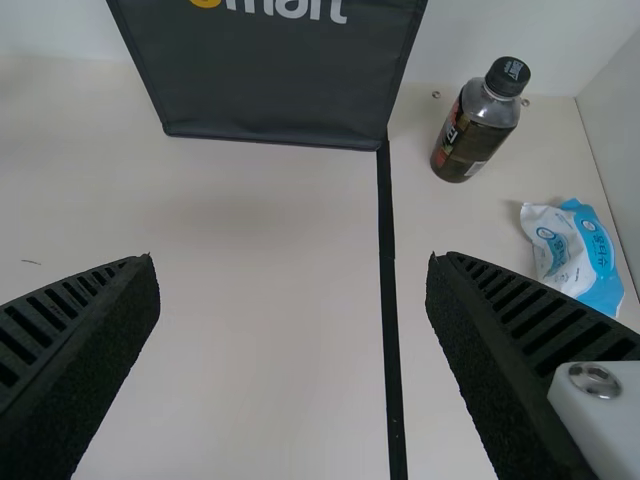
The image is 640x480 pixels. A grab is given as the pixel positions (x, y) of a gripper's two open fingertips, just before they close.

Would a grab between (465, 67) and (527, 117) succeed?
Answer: Yes

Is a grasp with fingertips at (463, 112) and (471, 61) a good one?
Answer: No

